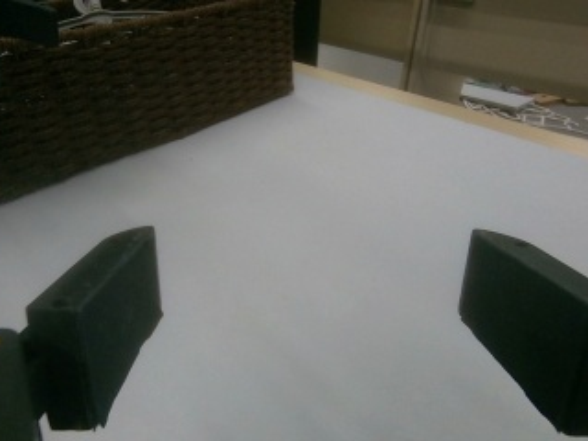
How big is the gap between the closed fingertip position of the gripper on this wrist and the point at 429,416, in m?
0.127

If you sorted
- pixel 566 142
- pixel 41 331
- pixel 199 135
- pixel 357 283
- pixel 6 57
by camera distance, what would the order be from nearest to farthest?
pixel 41 331 < pixel 357 283 < pixel 6 57 < pixel 199 135 < pixel 566 142

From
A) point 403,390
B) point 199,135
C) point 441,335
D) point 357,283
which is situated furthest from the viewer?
point 199,135

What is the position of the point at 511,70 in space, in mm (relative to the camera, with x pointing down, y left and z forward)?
(-576, -834, 1572)

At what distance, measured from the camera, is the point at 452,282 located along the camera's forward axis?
10.22 inches

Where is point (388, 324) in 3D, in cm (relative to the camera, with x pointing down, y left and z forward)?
(6.0, -5.4, 23.2)

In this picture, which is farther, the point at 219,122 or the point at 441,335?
the point at 219,122

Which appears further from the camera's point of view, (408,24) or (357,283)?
(408,24)

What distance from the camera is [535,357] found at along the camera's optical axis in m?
0.079

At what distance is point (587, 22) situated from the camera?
4.470 ft

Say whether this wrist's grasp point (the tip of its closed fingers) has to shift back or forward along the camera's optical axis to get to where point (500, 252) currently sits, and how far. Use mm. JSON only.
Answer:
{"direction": "back", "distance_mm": 25}

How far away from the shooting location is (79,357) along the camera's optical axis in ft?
0.209

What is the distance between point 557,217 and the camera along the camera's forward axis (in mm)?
316

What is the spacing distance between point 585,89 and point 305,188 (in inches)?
61.40

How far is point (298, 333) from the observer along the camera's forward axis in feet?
0.741

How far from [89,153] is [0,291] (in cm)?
15.8

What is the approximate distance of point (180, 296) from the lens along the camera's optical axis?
24.6 cm

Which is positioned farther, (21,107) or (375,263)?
(21,107)

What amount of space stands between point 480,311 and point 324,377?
128 millimetres

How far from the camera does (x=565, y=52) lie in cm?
143.7

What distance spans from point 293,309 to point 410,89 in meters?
1.861

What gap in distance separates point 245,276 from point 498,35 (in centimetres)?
168.2

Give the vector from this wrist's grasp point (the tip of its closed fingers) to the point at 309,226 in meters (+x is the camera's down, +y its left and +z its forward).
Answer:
(-0.004, -0.009, 0.193)

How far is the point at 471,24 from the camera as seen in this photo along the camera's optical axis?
158.1cm

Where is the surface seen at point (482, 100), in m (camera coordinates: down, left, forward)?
(-0.675, -1.053, 2.290)

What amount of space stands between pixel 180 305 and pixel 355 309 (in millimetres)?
106

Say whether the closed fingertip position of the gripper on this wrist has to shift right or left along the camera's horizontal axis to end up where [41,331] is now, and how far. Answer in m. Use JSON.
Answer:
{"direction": "left", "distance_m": 0.044}
